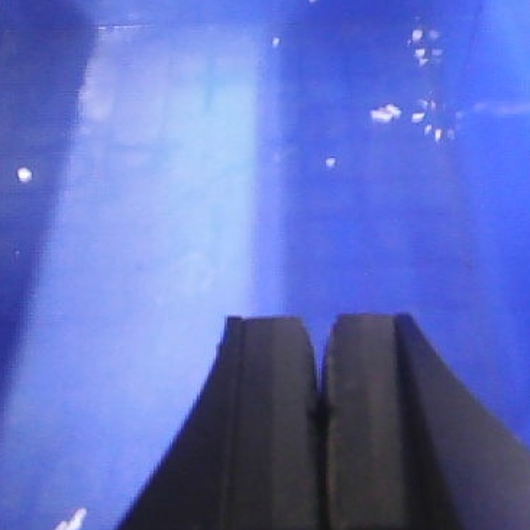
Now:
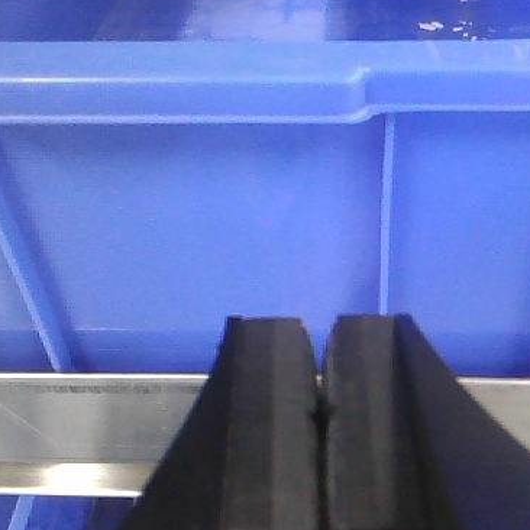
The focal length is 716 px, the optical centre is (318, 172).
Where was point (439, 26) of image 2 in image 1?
[395, 113]
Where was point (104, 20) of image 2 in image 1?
out of view
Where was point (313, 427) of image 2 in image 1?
on the gripper
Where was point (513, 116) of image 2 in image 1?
out of view
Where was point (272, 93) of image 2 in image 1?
out of view
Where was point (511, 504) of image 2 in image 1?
on the gripper
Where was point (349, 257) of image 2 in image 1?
out of view
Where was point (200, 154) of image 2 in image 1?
out of view
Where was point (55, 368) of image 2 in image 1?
out of view
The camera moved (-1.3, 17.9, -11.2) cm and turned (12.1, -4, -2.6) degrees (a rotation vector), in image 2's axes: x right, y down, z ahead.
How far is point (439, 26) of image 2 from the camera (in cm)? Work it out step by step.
In image 1: (395, 113)
Lens distortion: small
Without the rotation = (395, 113) rotated by (-12.1, 4, 2.6) degrees = (446, 270)
Disparity in y = 270 - 26 = 244 px
Pixels from centre = 270 - 172 = 98 px
Depth = (focal length * move down - pixels from centre * move ahead) / disparity = (716 * 17.9 - 98 * (-11.2)) / 244 = (12816.4 - (-1097.6)) / 244 = 13914 / 244 = 57.0 cm
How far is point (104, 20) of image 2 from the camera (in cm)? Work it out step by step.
In image 1: out of view, so can't triangulate
Estimated depth ≈ 59.5 cm
